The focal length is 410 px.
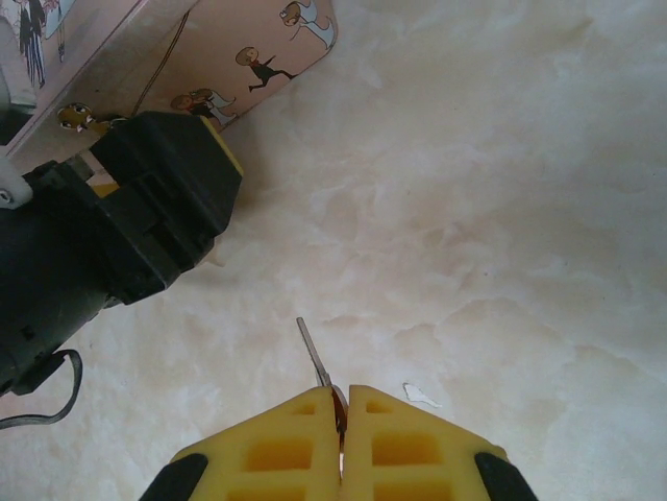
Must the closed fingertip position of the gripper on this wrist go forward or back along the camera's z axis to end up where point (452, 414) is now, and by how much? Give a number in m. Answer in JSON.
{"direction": "forward", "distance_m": 0.072}

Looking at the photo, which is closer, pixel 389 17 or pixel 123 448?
pixel 389 17

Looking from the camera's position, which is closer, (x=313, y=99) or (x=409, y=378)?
(x=409, y=378)

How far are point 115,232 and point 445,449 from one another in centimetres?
14.0

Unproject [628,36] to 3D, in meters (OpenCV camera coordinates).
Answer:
(0.103, -0.076, 0.141)

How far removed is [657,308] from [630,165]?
0.05m

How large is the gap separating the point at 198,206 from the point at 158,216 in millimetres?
17

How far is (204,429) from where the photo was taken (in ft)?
0.81

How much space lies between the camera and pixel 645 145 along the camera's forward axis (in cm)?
13.6

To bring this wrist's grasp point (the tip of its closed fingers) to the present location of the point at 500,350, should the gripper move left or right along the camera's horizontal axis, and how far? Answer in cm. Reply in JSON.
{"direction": "right", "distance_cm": 6.4}

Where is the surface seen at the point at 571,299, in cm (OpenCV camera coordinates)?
(8.5, 1.6, 14.5)

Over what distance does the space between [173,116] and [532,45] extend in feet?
0.49

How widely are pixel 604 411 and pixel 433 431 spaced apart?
0.10 m

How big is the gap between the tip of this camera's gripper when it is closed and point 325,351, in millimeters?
110

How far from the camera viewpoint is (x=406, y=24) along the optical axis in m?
0.19

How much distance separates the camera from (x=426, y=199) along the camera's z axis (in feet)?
0.59

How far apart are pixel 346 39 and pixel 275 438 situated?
0.20m

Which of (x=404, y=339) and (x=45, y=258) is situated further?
(x=404, y=339)

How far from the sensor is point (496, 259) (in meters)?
0.16

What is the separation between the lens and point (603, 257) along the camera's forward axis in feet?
0.46

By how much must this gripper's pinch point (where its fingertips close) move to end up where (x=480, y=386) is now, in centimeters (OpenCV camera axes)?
(5.7, 1.6, 6.7)

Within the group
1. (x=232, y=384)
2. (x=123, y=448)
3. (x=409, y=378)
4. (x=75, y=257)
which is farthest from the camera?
(x=123, y=448)

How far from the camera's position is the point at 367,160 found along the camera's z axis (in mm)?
197

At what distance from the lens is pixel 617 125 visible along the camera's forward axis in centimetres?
14.1

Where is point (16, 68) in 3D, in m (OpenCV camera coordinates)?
(-0.184, -0.108, 0.236)

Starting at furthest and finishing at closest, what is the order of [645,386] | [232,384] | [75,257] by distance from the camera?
[232,384] > [75,257] > [645,386]

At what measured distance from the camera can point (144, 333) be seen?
292 millimetres
